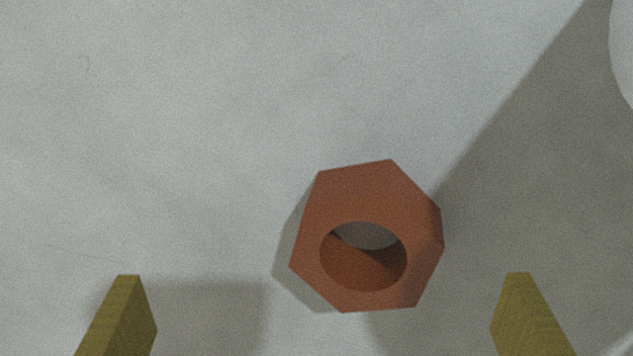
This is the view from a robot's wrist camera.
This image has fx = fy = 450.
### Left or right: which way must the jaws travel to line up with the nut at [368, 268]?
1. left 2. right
2

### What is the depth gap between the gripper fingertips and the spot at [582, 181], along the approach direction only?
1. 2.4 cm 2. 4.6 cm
1

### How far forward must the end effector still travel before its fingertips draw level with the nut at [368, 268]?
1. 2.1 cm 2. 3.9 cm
1

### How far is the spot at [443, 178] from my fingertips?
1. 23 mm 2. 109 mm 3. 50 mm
3

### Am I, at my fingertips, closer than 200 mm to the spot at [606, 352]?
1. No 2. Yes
2

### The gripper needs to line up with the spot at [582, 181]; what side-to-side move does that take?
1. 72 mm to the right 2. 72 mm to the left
1

